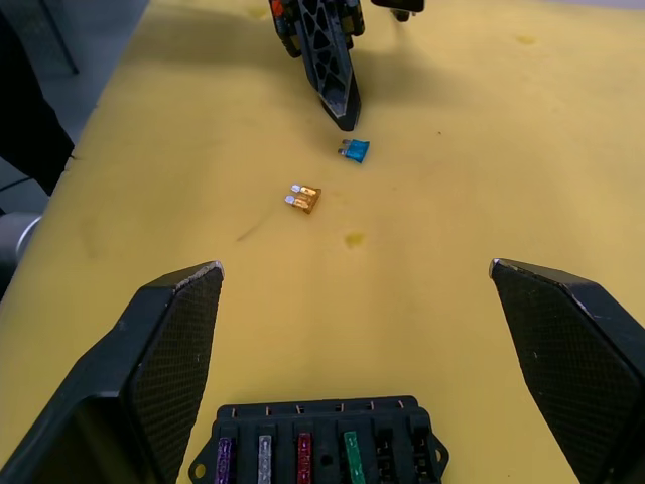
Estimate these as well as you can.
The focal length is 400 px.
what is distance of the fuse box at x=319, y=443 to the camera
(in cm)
about 15.6 centimeters

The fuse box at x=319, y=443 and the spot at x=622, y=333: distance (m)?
about 0.125 meters

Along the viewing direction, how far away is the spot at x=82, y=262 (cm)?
about 21.3 centimeters

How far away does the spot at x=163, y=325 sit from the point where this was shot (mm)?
about 66 millimeters

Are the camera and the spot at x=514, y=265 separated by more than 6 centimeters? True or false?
true

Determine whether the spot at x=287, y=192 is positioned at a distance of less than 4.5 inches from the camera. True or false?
false

